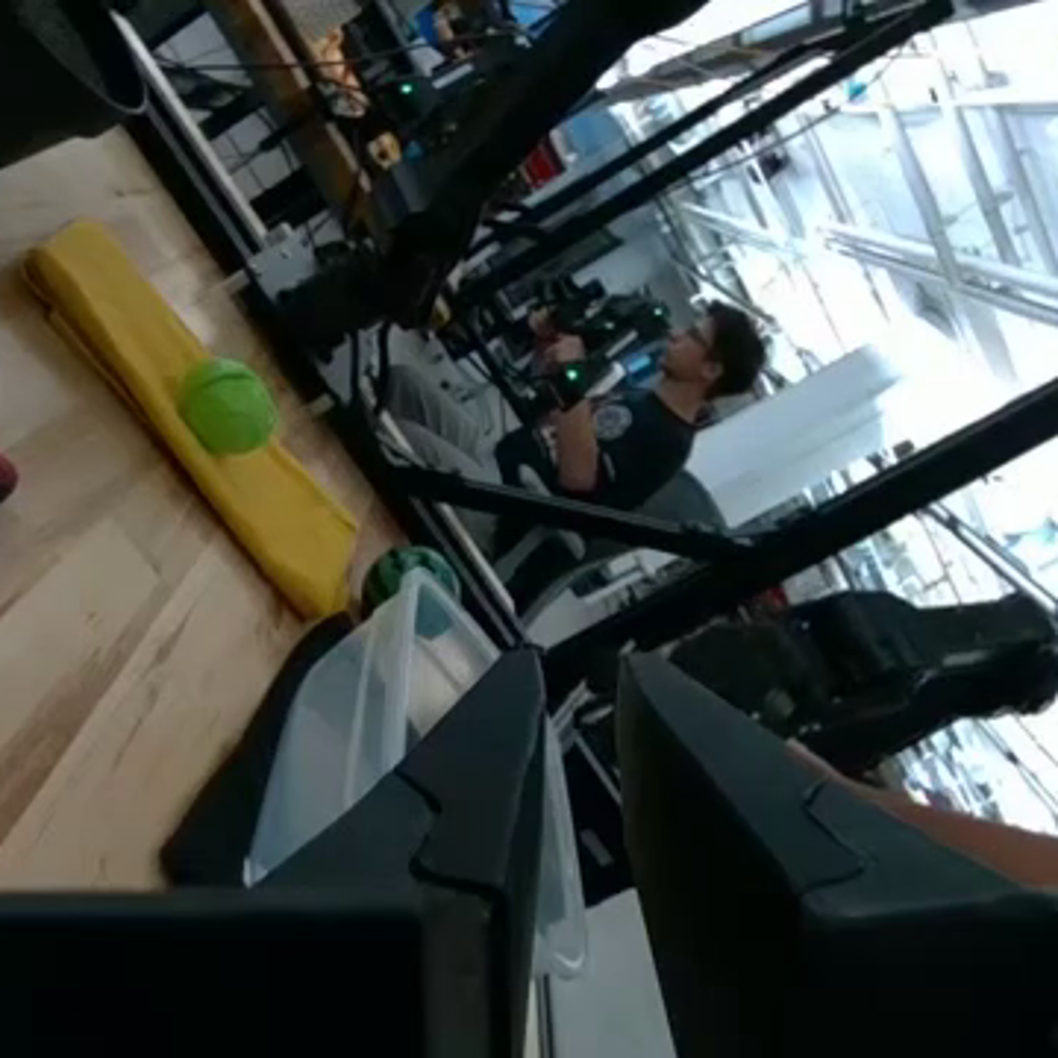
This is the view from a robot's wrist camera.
Jaw opening for the green ball located at (224, 407)? No need to be exact.
It's about 45 millimetres across.
Compute the depth of the green ball located at (224, 407) in camera coordinates. No need to be exact.
495 millimetres, roughly.
